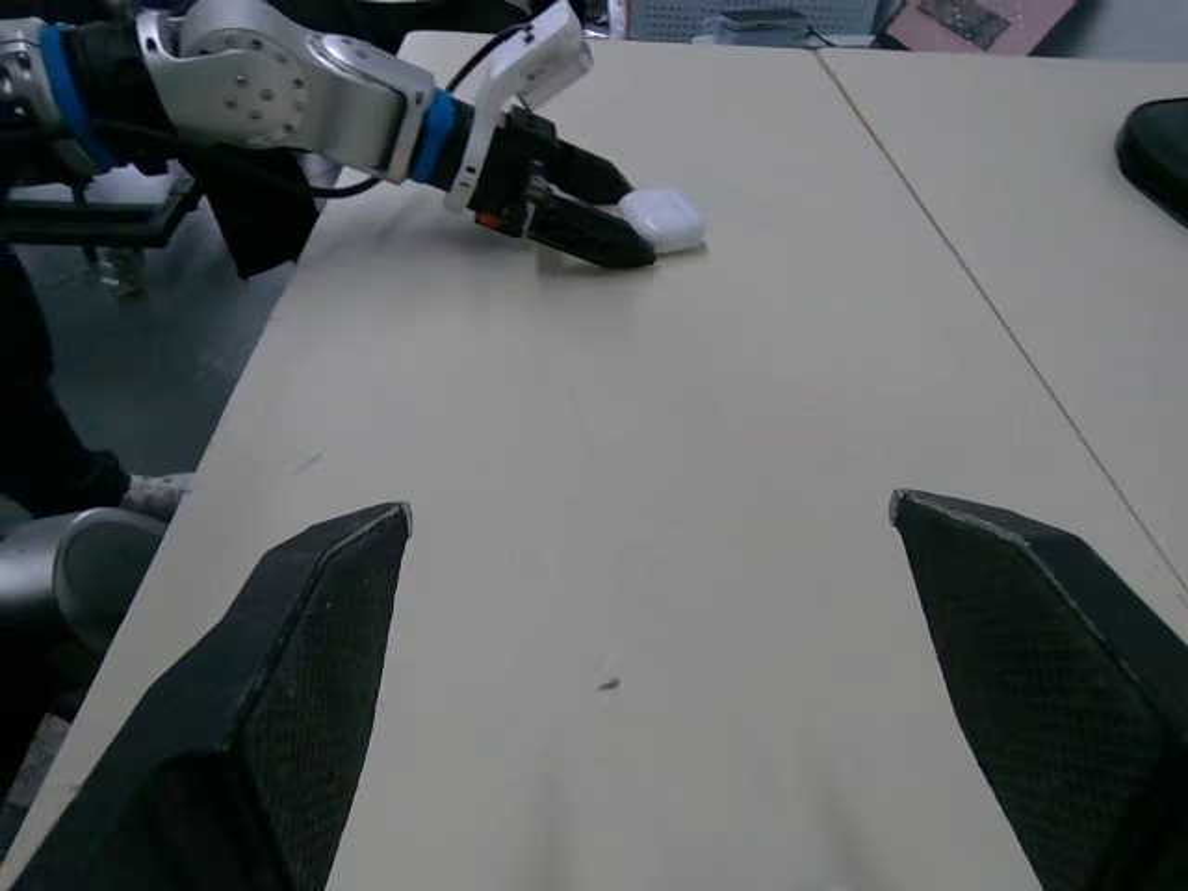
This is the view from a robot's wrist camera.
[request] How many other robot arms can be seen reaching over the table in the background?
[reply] One
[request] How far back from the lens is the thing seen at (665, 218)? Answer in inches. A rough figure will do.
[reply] 17
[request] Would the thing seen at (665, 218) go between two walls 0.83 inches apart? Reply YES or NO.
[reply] NO.
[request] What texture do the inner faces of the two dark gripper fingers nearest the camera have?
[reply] A fine grid-like texture
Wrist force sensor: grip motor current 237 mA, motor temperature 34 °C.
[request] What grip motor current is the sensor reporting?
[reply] The grip motor current is 237 mA.
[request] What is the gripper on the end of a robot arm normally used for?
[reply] It is used for grasping, holding and moving objects.
